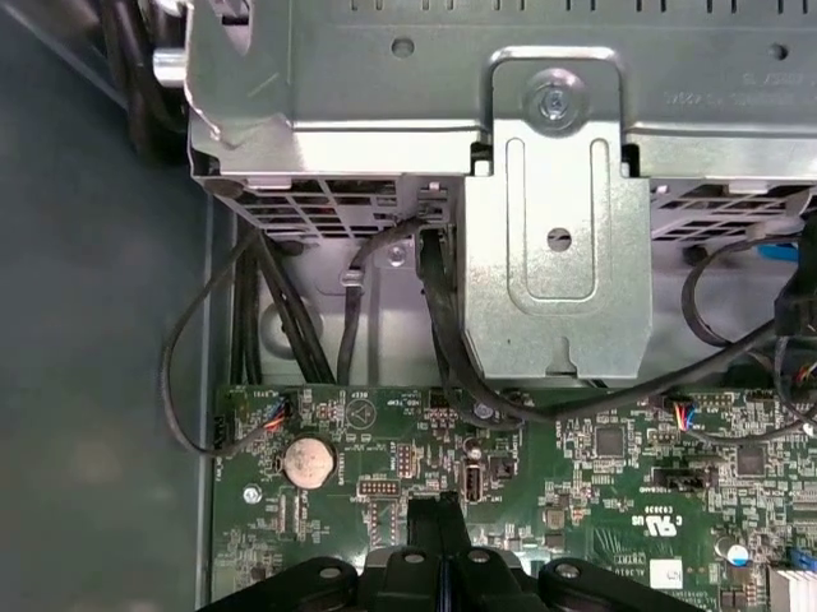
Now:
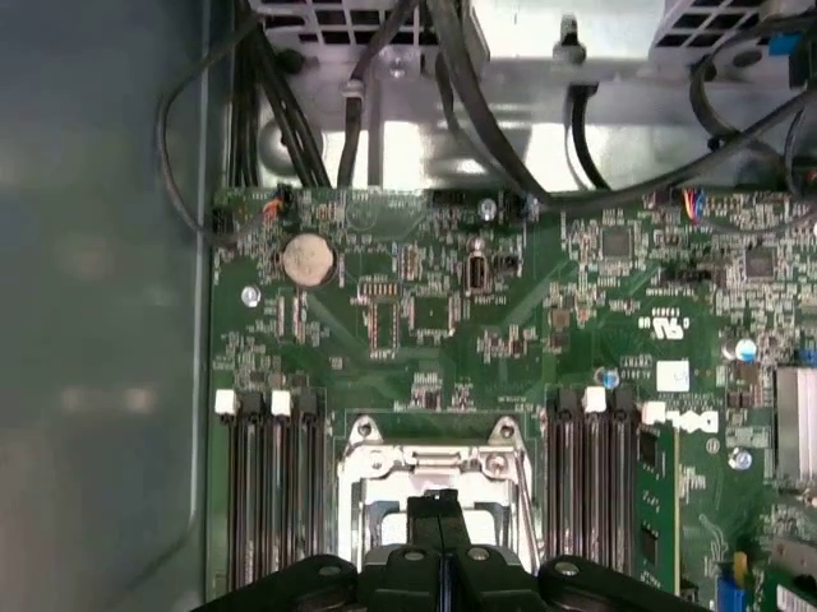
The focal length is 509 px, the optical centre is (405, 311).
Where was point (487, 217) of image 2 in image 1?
[483, 416]
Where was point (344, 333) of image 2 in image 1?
[344, 531]
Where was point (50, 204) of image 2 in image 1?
[59, 537]
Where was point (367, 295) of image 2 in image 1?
[366, 493]
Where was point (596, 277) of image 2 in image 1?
[590, 475]
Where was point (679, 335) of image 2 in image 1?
[672, 533]
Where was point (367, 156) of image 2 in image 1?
[366, 340]
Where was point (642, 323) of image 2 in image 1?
[636, 520]
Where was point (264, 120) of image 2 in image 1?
[265, 303]
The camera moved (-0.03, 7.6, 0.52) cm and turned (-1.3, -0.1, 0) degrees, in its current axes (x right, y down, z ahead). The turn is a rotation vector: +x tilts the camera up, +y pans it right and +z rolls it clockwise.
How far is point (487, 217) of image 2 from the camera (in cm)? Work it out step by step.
In image 1: (483, 416)
Lens distortion: small
Without the rotation = (483, 416) rotated by (1.3, 0.1, 0) degrees = (484, 404)
Shift in y = 404 - 217 = 187 px
Pixels from centre = 404 - 311 = 93 px
Depth = (focal length × move down - pixels from centre × move ahead) / shift = (509 × 7.6 - 93 × 0.52) / 187 = (3868.4 - 48.36) / 187 = 3820.04 / 187 = 20.4 cm
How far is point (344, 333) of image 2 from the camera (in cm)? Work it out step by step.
In image 1: (344, 531)
Lens distortion: small
Without the rotation = (344, 531) rotated by (1.3, 0.1, 0) degrees = (345, 517)
Shift in y = 517 - 333 = 184 px
Pixels from centre = 517 - 311 = 206 px
Depth = (focal length × move down - pixels from centre × move ahead) / shift = (509 × 7.6 - 206 × 0.52) / 184 = (3868.4 - 107.12) / 184 = 3761.28 / 184 = 20.4 cm
